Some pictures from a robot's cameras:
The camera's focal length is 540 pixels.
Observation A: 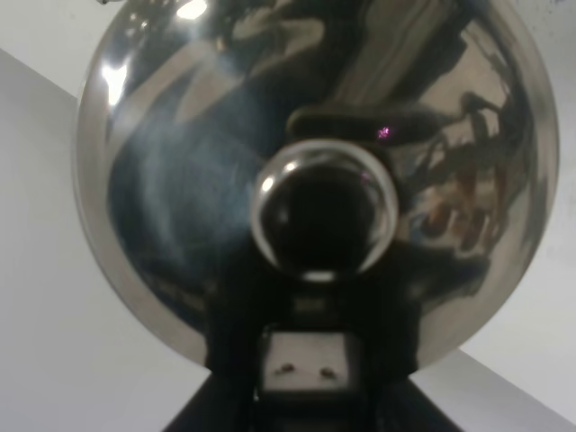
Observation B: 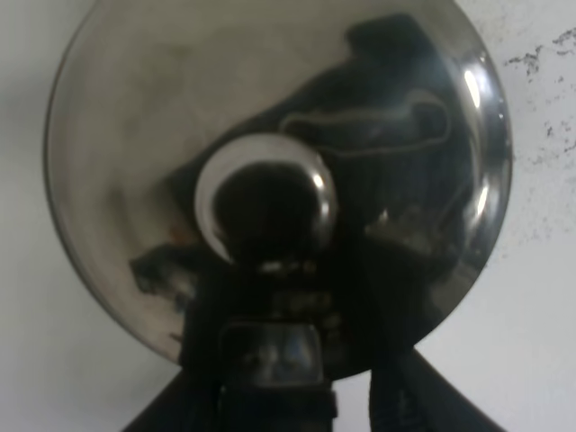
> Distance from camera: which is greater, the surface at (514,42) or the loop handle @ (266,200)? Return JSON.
{"result": "surface at (514,42)"}
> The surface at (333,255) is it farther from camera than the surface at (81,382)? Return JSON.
{"result": false}
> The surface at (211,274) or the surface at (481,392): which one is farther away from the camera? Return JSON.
{"result": "surface at (481,392)"}
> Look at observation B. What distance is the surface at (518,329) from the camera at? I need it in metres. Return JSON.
{"result_m": 0.170}
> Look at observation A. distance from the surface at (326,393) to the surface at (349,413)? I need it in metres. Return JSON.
{"result_m": 0.007}
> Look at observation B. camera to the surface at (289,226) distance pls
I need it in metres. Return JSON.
{"result_m": 0.099}
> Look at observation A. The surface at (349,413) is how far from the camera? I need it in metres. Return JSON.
{"result_m": 0.086}
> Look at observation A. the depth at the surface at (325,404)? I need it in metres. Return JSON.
{"result_m": 0.089}
